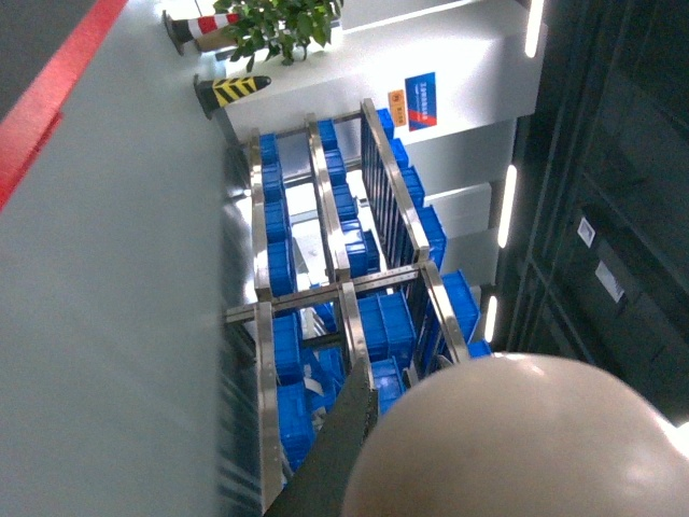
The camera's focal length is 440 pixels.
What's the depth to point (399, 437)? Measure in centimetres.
Around 9 cm.

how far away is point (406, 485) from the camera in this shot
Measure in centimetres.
Around 8 cm.

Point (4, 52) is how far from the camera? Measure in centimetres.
Around 31 cm.

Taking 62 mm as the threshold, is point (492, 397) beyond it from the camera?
Yep.

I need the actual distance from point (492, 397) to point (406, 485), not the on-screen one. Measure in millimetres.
Around 23 mm.

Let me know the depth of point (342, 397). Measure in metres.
Around 0.11 m.

